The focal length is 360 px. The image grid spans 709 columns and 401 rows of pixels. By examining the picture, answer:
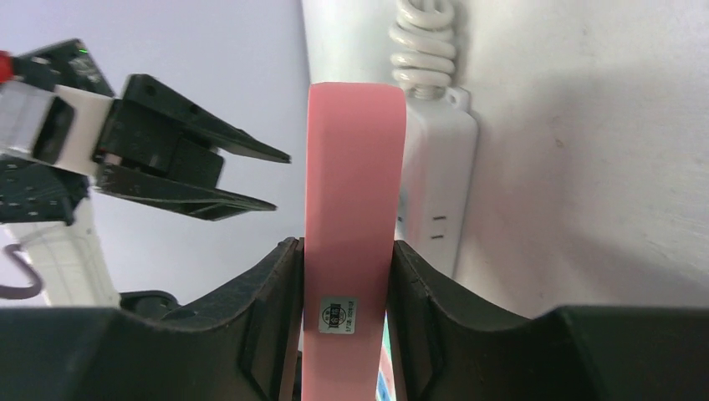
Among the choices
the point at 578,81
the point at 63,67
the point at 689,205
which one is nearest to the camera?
the point at 689,205

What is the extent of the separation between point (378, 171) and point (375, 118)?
1.6 centimetres

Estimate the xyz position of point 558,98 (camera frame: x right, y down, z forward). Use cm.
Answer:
(7.3, -3.6, 12.6)

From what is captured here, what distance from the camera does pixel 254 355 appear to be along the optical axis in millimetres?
72

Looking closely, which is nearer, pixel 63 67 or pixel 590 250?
pixel 590 250

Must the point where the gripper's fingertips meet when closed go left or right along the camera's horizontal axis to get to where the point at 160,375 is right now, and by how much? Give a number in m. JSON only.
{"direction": "left", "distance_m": 0.020}

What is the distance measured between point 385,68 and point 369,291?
8.79 inches

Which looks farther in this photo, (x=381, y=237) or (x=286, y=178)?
(x=286, y=178)

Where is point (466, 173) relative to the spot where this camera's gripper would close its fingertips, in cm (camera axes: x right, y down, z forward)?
(6.3, -3.2, 3.9)

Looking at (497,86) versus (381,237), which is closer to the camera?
(381,237)

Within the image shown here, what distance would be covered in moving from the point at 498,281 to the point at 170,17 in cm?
76.7

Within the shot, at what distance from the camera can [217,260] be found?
0.845 m

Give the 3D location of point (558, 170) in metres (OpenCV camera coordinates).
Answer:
(0.076, -0.011, 0.131)

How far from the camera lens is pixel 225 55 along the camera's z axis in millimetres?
730

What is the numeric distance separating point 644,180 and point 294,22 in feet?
2.502

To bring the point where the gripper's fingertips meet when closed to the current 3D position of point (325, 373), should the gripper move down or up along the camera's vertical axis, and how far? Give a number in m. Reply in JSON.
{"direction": "down", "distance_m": 0.047}

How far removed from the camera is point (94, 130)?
256mm

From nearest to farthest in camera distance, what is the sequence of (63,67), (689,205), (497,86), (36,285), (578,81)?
(689,205)
(578,81)
(497,86)
(63,67)
(36,285)

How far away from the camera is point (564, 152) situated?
0.418 feet

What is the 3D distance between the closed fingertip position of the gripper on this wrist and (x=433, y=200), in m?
0.063

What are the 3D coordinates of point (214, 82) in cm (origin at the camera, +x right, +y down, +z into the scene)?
(-28.1, -24.1, 73.9)

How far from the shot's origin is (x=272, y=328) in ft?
0.290

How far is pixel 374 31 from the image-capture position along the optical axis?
1.031ft

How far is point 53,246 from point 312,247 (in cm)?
38.2

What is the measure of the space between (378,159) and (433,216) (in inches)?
3.69

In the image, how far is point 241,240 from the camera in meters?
0.846

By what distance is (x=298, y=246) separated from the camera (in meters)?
0.131
